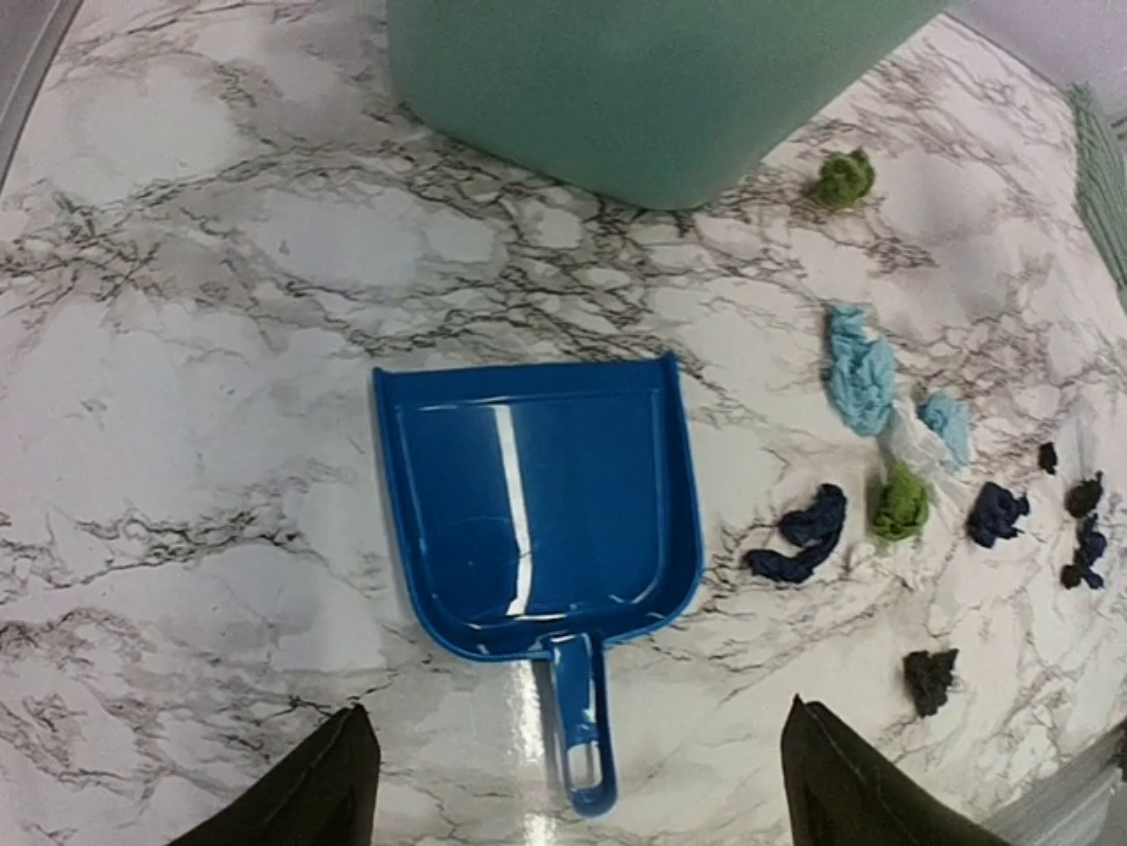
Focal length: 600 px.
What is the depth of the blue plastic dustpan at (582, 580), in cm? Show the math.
Actual span: about 11.2 cm
Edge pixels: (412, 602), (702, 565)
Span in pixels = sqrt((702 - 412)^2 + (602 - 565)^2) = 292 px
Depth = focal length * actual span / span in pixels = 600 * 11.2 / 292 = 23.0 cm
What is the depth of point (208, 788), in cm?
18.4
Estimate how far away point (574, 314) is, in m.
0.255
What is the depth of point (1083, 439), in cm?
36.1
